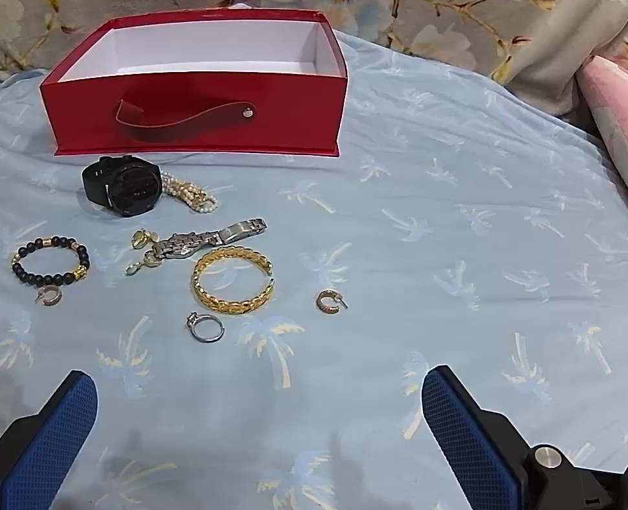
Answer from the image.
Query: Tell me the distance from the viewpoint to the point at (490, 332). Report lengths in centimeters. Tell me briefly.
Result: Somewhere near 27.0 cm.
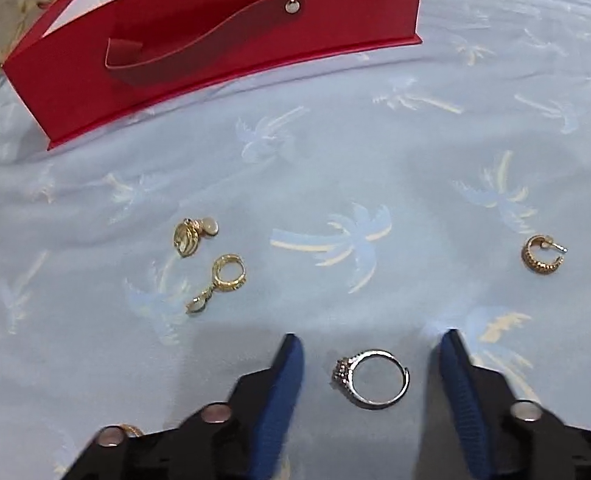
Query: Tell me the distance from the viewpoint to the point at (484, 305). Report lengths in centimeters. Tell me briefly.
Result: Somewhere near 12.4 cm.
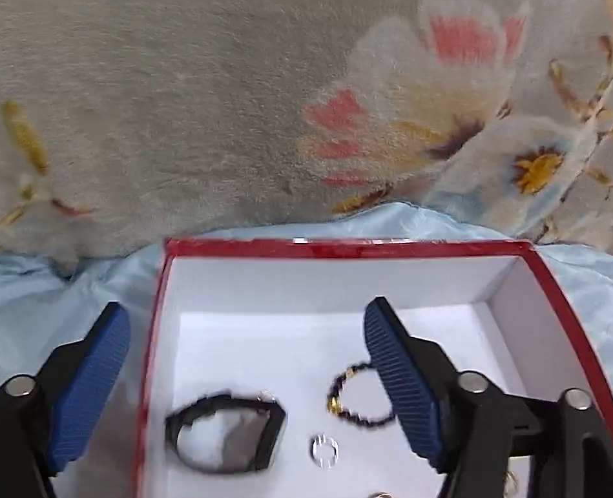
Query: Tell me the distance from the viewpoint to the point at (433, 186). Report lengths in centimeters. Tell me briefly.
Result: Somewhere near 36.0 cm.
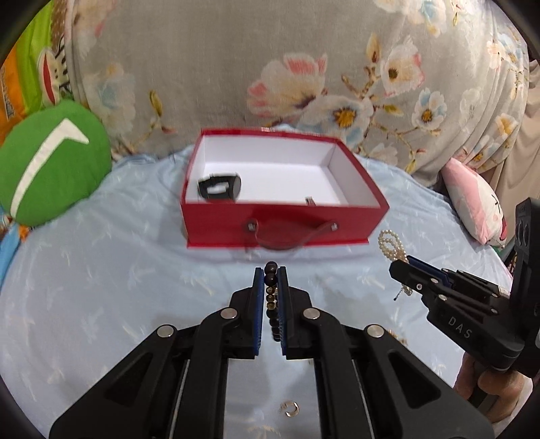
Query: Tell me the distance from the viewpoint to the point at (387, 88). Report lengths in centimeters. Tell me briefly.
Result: Somewhere near 40.6 cm.
